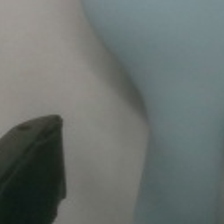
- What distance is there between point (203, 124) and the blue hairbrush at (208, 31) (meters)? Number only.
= 0.024
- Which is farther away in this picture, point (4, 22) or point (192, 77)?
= point (4, 22)
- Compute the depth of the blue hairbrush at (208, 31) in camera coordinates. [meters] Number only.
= 0.093
